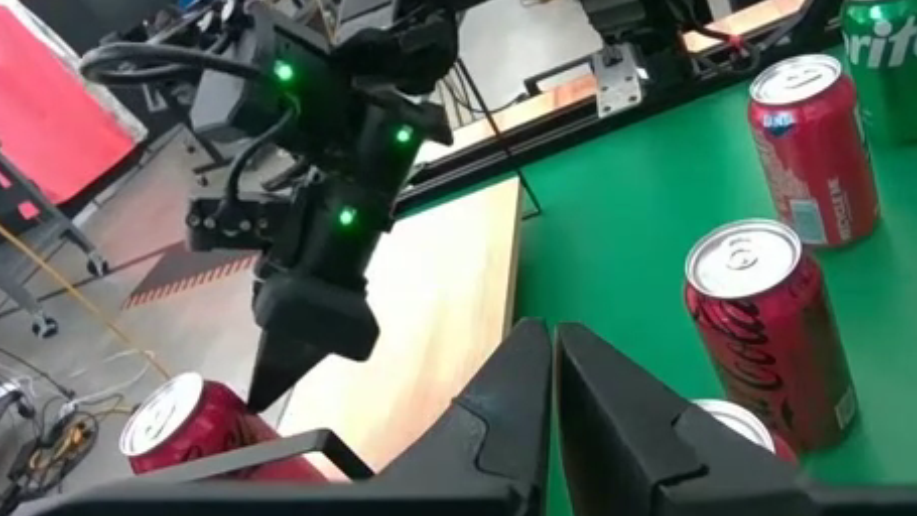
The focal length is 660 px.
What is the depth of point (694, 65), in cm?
70.4
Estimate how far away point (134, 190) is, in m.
5.159
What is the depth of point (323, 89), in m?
0.354
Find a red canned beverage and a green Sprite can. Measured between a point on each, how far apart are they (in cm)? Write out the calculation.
Red canned beverage: pixel (805, 127), depth ~ 39.6 cm
Green Sprite can: pixel (895, 19), depth ~ 44.0 cm
Gap across the image ~ 11.7 cm
Depth gap = 44.0 - 39.6 = 4.4 cm
Straight-line distance = sqrt(gap across the image**2 + depth gap**2) = sqrt(11.7**2 + 4.4**2) = 12.5 cm
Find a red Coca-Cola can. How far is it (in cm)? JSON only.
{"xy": [192, 422], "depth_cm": 35.3}
